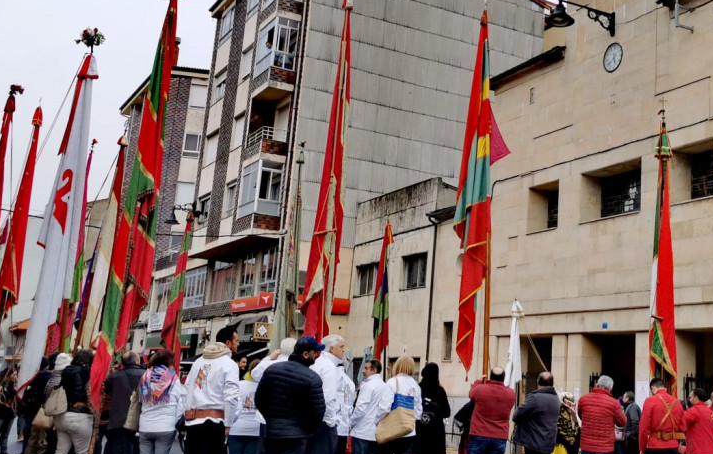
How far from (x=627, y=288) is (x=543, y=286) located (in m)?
3.11

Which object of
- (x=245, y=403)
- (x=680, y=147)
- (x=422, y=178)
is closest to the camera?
(x=245, y=403)

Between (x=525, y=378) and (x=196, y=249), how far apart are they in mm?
24184

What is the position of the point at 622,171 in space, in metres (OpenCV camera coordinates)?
(6.64, -1.39, 20.47)

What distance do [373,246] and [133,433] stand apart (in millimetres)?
21103

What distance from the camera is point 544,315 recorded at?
843 inches

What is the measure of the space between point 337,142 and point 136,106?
4413cm

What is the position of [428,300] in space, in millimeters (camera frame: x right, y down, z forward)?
(2311, 2348, 26615)

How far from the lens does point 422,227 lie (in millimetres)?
27563

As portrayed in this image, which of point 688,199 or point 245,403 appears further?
point 688,199

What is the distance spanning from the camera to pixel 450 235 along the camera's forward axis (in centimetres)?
2594

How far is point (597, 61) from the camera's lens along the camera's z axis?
21.2 m

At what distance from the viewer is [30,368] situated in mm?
11900

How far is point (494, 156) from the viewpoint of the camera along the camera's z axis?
1556 centimetres

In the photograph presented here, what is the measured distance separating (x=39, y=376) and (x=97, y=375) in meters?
2.82

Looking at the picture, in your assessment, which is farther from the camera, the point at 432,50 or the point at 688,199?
the point at 432,50

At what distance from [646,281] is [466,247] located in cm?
617

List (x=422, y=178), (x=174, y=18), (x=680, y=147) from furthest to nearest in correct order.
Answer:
(x=422, y=178) > (x=680, y=147) > (x=174, y=18)

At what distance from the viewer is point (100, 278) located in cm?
1344

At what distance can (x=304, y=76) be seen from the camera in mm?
35422

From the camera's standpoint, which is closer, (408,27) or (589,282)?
(589,282)

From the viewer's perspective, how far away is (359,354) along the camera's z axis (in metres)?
29.9

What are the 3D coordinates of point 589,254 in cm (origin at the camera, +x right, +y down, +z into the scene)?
(578, 68, 2035)
